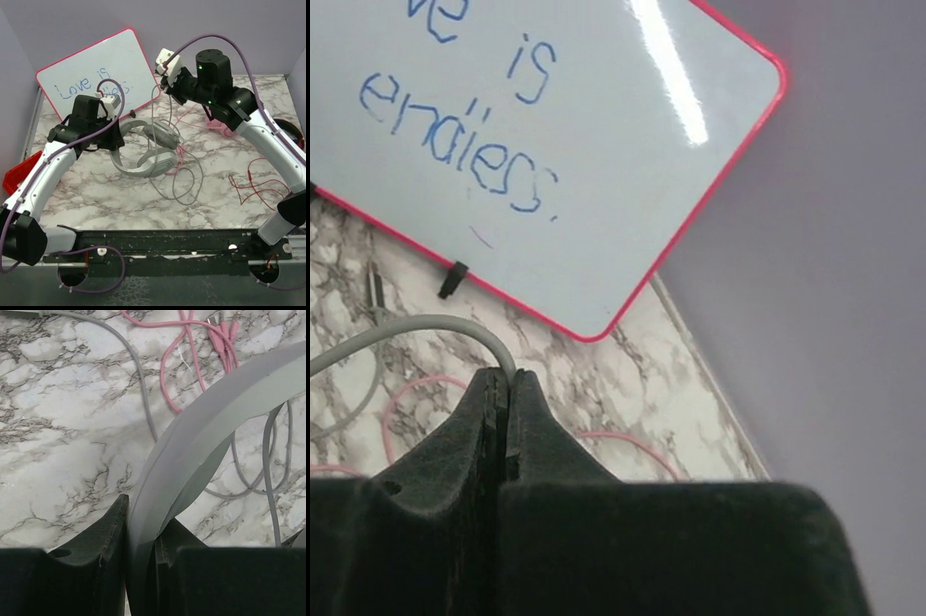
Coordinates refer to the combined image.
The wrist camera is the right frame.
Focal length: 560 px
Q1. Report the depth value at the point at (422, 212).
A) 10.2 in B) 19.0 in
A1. B) 19.0 in

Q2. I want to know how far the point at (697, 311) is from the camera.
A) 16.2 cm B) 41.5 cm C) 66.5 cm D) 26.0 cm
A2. C) 66.5 cm

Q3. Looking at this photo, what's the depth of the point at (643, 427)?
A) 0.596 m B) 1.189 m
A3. A) 0.596 m

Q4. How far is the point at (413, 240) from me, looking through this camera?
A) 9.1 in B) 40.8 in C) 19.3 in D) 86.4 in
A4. C) 19.3 in

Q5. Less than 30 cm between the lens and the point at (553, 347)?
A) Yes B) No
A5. B) No

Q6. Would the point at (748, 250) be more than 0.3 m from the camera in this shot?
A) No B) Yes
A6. B) Yes

